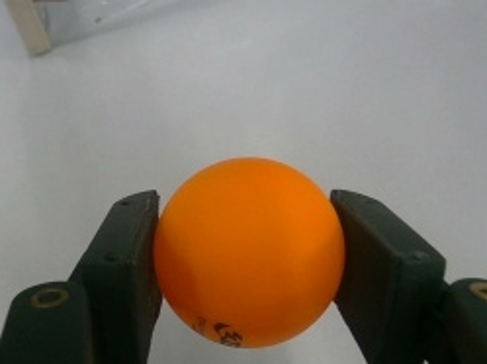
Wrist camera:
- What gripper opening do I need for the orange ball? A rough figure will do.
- 4 centimetres
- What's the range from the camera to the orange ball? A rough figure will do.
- 9 centimetres
